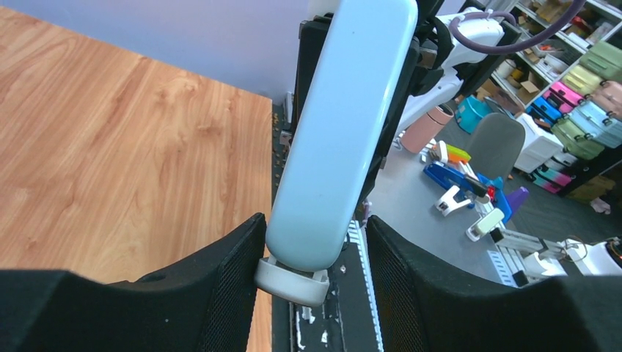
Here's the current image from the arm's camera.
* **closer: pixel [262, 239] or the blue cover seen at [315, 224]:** the blue cover seen at [315, 224]
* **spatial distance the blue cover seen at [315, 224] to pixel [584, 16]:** 497.2cm
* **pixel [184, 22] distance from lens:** 60.8cm
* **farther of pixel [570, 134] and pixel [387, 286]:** pixel [570, 134]
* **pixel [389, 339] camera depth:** 10.3cm
